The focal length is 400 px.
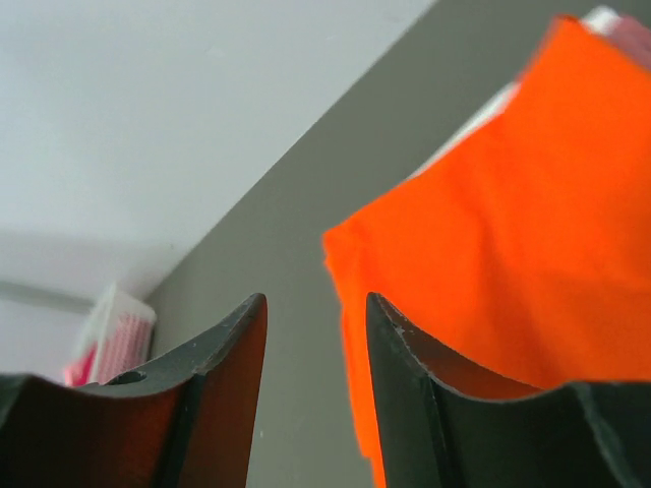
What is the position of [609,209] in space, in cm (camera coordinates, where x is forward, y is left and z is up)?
(19.5, -14.1, 1.9)

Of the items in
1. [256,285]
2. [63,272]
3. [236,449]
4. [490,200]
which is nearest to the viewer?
[236,449]

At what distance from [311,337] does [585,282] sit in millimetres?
287

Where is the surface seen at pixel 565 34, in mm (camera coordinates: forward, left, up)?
(227, -138, 123)

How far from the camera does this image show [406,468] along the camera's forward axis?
0.271 ft

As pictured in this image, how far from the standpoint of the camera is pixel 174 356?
0.289 feet

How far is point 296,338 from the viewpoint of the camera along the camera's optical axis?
450mm

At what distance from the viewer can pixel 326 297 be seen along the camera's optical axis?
43.3 cm

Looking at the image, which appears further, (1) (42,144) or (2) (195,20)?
(1) (42,144)

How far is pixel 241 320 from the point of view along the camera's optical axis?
0.113 m

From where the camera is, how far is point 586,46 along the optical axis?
0.714ft

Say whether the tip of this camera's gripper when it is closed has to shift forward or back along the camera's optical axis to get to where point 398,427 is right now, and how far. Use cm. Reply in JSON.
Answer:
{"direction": "back", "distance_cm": 5.9}

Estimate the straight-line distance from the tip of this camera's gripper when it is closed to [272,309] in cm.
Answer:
37.3

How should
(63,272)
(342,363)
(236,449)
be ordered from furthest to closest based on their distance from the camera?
1. (63,272)
2. (342,363)
3. (236,449)

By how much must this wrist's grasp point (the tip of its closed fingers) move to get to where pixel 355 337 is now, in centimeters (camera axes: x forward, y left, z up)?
(13.6, -2.5, -4.4)

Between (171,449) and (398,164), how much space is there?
0.388 m

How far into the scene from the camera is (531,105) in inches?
9.51

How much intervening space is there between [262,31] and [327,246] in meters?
0.303

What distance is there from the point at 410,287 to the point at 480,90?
0.206 metres

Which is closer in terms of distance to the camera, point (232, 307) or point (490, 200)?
point (490, 200)

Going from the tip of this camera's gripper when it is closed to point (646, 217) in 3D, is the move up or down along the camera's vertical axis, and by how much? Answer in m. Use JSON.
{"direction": "up", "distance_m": 0.034}

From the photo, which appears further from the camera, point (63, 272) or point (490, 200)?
point (63, 272)

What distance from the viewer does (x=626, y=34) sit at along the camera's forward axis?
0.226 m

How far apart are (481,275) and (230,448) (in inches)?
7.41

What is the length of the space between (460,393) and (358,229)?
256 millimetres

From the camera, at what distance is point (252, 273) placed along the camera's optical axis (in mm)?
585

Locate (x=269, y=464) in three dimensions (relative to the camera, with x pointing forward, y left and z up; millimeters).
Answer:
(417, 59, -229)
